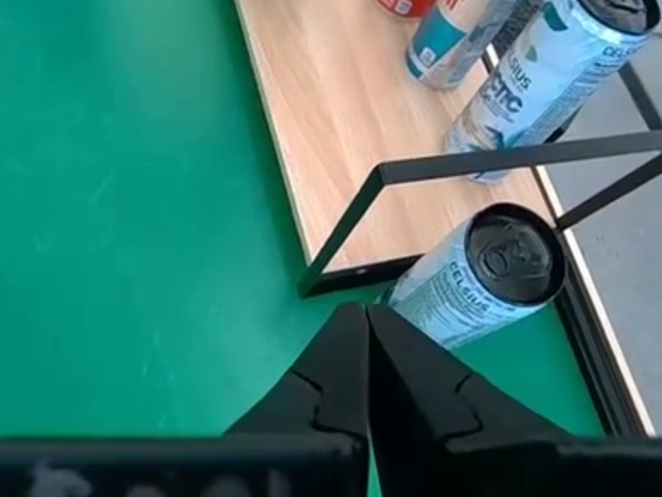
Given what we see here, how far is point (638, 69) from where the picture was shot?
6.331 feet

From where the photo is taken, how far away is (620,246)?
1.601 metres

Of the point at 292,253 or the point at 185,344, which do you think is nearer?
the point at 185,344

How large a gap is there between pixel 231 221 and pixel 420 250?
0.460ft

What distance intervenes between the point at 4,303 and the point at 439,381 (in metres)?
0.357

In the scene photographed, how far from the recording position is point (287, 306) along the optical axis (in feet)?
1.310

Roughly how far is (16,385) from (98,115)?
0.665ft

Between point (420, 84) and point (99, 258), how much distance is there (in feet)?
0.913

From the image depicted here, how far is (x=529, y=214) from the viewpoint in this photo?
283 mm

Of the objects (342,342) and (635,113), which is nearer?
(342,342)

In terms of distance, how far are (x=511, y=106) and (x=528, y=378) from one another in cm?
20.6

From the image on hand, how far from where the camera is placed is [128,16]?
0.452m

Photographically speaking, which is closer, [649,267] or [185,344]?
[185,344]

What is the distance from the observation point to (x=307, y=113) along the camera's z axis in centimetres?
40.6

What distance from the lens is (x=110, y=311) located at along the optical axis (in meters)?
0.365

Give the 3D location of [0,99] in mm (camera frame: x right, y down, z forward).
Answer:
(-246, -110, 397)

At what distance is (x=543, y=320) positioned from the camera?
446 mm

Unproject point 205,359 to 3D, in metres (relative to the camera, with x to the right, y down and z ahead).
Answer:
(-0.085, 0.074, 0.371)

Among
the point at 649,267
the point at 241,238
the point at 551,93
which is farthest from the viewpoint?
the point at 649,267

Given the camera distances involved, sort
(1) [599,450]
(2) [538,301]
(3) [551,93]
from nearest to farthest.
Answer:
(1) [599,450]
(2) [538,301]
(3) [551,93]

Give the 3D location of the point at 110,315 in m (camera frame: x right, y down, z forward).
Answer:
(-0.148, 0.044, 0.364)

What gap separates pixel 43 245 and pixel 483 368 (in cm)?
32.7

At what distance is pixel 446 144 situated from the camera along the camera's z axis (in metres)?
0.414
